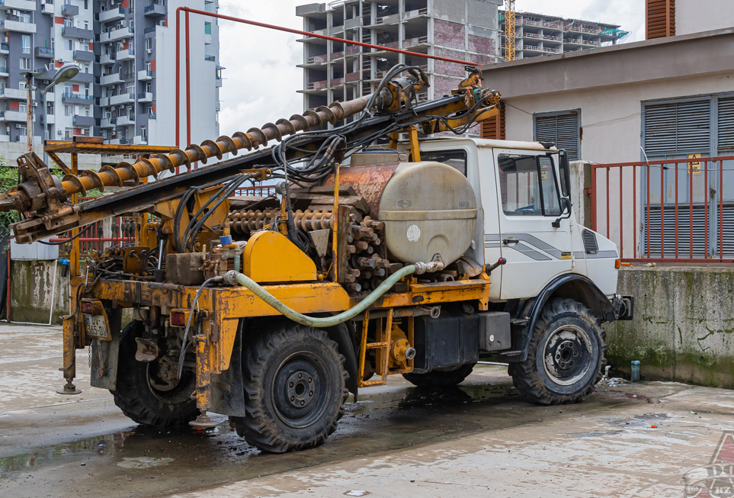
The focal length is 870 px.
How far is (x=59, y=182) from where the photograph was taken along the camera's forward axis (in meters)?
7.08

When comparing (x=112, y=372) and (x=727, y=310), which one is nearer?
(x=112, y=372)

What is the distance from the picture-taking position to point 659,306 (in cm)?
1058

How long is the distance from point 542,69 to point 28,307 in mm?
11221

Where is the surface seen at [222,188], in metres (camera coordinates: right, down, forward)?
(-1.28, -0.53, 7.73)

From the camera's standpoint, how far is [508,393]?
391 inches

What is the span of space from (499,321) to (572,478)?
8.29ft

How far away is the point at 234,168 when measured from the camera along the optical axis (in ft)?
26.4

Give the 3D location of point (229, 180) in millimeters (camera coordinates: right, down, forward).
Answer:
(-1246, -620, 7872)

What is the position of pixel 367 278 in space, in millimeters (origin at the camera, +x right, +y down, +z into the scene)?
(6, 256, 7538)

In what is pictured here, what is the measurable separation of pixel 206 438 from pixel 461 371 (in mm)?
3377

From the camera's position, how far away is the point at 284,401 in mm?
7005

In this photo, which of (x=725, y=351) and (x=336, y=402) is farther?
(x=725, y=351)

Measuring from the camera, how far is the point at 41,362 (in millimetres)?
12415

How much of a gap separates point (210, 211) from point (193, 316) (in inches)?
49.3

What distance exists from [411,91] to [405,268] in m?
2.35

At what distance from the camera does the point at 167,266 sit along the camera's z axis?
7258 millimetres

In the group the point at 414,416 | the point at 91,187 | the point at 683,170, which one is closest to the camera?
the point at 91,187

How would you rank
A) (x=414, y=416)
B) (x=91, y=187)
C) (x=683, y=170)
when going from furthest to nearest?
(x=683, y=170) → (x=414, y=416) → (x=91, y=187)

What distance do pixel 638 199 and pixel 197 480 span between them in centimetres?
876

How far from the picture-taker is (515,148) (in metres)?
8.83

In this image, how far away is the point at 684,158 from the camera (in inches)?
508
